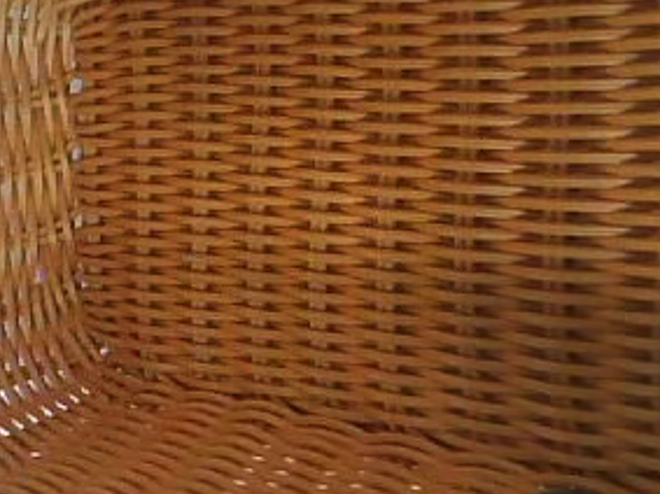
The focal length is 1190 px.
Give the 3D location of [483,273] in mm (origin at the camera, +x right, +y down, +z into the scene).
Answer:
(35, 6, 279)

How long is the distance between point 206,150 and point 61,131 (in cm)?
5.0

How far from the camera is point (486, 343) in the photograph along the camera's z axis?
278mm

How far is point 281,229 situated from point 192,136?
39mm

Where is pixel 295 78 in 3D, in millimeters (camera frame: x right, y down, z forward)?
(-9, -43, 302)

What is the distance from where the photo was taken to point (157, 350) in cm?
33.1

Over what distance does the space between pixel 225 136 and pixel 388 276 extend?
6.0 cm

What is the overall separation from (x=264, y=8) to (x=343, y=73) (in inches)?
1.16

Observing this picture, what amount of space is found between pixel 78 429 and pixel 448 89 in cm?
13.0

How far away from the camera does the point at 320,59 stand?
0.30m

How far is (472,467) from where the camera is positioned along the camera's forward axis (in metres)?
0.28

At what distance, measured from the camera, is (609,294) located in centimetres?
26.4

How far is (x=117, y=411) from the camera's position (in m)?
0.32

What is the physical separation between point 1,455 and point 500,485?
12.6 cm

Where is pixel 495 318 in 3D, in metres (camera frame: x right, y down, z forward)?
(0.037, 0.016, 0.277)

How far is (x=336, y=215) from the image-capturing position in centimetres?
29.8

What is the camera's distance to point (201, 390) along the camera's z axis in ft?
1.06

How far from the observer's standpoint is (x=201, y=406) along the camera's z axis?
316mm
